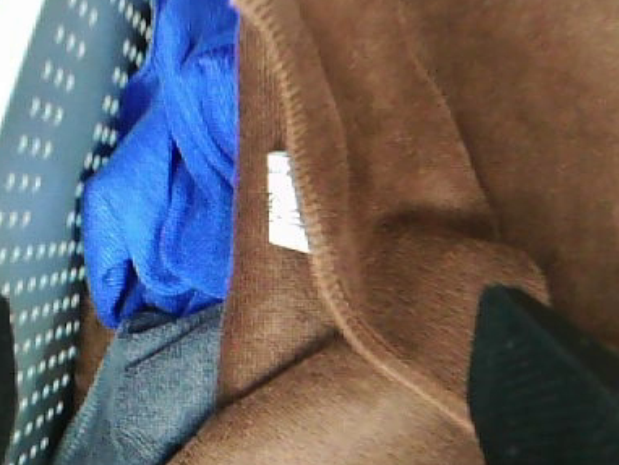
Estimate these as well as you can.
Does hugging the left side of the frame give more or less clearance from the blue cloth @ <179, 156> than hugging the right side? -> less
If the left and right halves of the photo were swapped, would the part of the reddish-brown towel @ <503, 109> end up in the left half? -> yes
